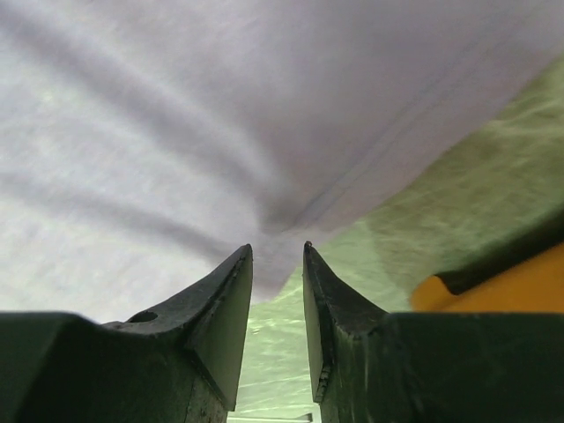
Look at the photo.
distance from camera to pixel <64, 19> (cm) = 8.9
pixel <43, 107> depth (cm) = 10.6
distance from camera to pixel <305, 215> (cm) = 15.8
pixel <48, 382> camera distance (cm) = 3.1
camera proximity pixel <469, 241> vs pixel <329, 131> = pixel <329, 131>
